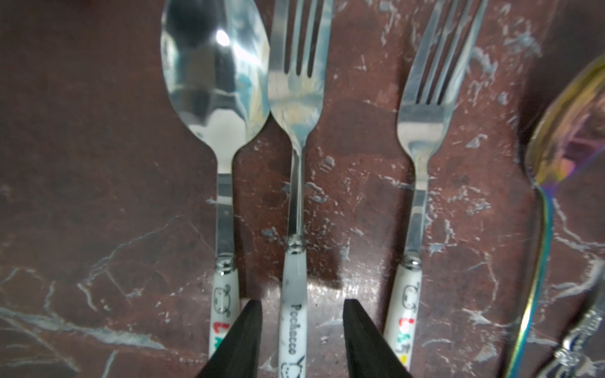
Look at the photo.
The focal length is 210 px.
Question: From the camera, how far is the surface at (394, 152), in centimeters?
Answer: around 9.4 centimeters

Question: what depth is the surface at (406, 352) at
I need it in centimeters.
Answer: around 10.3 centimeters

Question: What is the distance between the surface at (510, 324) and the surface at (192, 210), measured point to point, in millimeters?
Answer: around 178 millimeters

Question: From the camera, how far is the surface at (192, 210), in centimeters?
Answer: around 9.3 centimeters

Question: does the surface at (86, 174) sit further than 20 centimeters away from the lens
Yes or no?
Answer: no

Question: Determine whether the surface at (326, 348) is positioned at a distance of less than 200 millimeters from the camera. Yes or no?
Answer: yes

